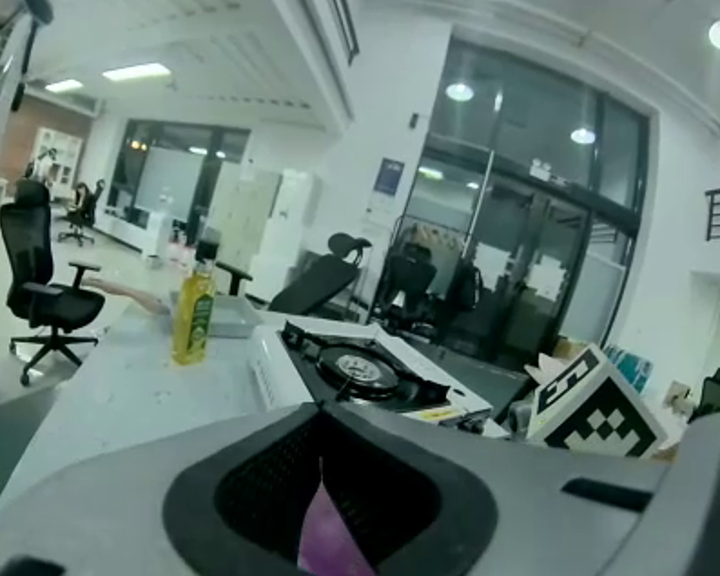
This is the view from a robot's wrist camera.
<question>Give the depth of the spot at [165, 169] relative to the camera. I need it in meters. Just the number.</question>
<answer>3.85</answer>
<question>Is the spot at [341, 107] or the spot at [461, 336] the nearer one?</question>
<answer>spot at [341, 107]</answer>
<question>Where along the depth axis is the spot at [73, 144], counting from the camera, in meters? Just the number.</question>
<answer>3.08</answer>
